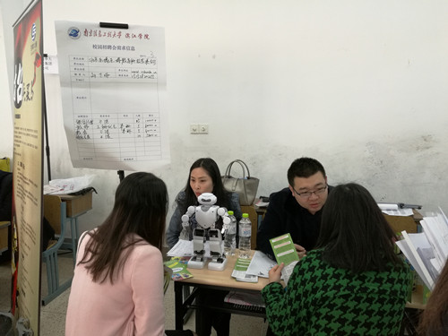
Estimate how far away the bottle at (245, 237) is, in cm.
188.3
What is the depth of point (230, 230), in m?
1.883
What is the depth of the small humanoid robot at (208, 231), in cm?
177.0
